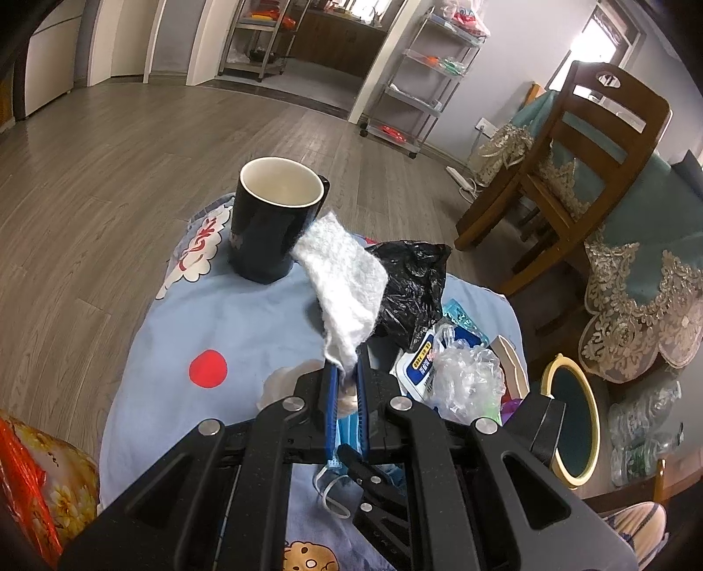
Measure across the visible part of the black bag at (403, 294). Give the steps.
True size ~ 11.2 cm
Endpoints: (398, 344), (410, 241)
Size in pixels = sqrt((410 - 398)**2 + (344 - 241)**2) = 104 px
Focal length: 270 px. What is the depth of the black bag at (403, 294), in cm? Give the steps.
Distance from the camera = focal length * true size / size in pixels = 270 * 11.2 / 104 = 29.1 cm
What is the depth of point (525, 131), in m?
0.660
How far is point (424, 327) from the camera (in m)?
0.275
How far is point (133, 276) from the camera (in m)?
0.448
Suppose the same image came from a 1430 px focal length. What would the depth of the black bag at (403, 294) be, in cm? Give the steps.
Distance from the camera = focal length * true size / size in pixels = 1430 * 11.2 / 104 = 154.0 cm
